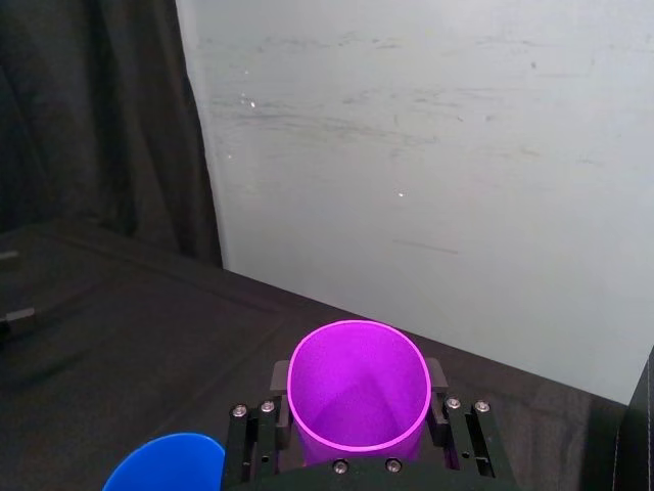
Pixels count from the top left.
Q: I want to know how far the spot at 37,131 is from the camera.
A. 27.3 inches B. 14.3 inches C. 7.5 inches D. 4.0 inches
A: A. 27.3 inches
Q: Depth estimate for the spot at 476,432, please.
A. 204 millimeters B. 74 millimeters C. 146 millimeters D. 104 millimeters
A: C. 146 millimeters
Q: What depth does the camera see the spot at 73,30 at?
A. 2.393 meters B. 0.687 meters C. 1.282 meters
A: B. 0.687 meters
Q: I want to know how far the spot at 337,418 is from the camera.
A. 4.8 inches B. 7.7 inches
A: B. 7.7 inches
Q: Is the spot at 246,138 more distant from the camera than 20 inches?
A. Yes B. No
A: A. Yes
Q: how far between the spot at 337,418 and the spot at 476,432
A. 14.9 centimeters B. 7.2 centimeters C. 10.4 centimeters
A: B. 7.2 centimeters
